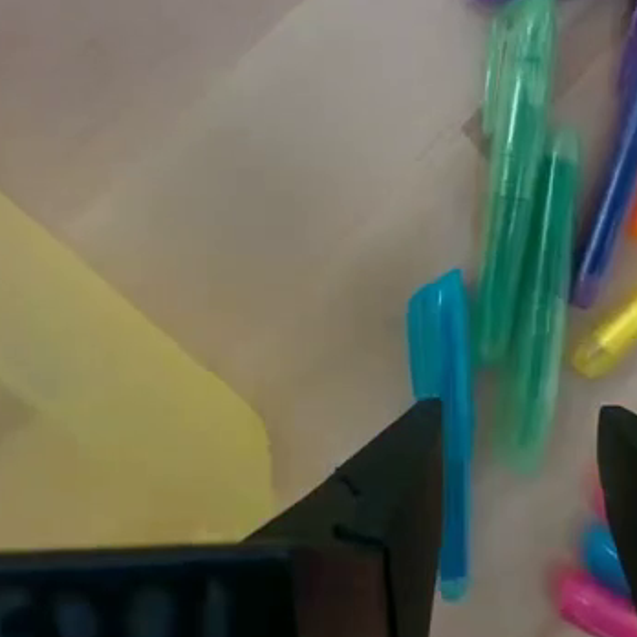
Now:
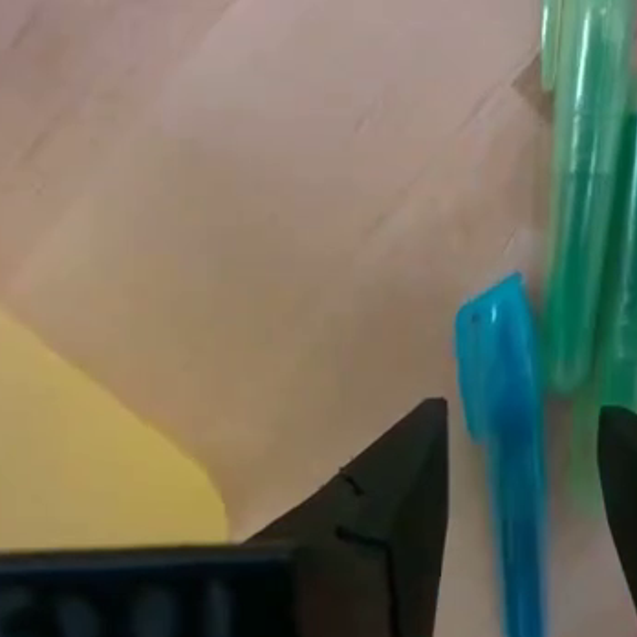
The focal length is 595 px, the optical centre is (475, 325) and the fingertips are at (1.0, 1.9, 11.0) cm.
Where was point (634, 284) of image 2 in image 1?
[545, 281]
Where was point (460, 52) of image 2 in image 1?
[423, 101]
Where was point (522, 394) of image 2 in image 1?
[457, 362]
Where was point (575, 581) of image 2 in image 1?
[500, 519]
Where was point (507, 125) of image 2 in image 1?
[456, 156]
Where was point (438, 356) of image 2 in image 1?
[394, 328]
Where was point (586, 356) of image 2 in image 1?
[507, 333]
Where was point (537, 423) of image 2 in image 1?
[466, 383]
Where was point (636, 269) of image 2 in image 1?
[546, 270]
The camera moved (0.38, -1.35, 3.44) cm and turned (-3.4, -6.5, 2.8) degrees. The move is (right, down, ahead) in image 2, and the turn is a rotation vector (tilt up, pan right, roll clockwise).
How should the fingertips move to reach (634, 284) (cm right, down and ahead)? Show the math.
Match in image 1: (545, 281)
Lens distortion: small
Corrected for the turn = (545, 281) rotated by (3.4, 6.5, -2.8) degrees = (612, 239)
Parallax in y = 239 - 284 = -45 px
Pixels from centre = 239 - 325 = -86 px
Depth = (focal length · move down - pixels from centre · move ahead) / parallax = (595 · (-1.35) - (-86) · 3.44) / (-45) = (-803.25 - (-295.84)) / (-45) = -507.41 / (-45) = 11.3 cm
Right of the camera = (x - centre x) · depth / focal length = (634 - 475) · 11.3 / 595 = 3.0 cm
Down from the camera = (y - centre y) · depth / focal length = (284 - 325) · 11.3 / 595 = -0.8 cm
Offset = (right, down, depth) - fingertips = (3.0, -0.8, 11.3) - (1.0, 1.9, 11.0) = (2.0, -2.7, 0.3) cm
Between the fingers? no
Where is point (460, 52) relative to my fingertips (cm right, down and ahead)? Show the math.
Match in image 1: (423, 101)
Lens distortion: small, but there's too little parallax to triangulate reliably
Depth ≈ 10.4 cm
Right of the camera = (x - centre x) · depth / focal length = (460 - 475) · 10.4 / 595 = -0.3 cm
Down from the camera = (y - centre y) · depth / focal length = (52 - 325) · 10.4 / 595 = -4.8 cm
Offset = (right, down, depth) - fingertips = (-0.3, -4.8, 10.4) - (1.0, 1.9, 11.0) = (-1.3, -6.7, -0.6) cm
Between the fingers? no
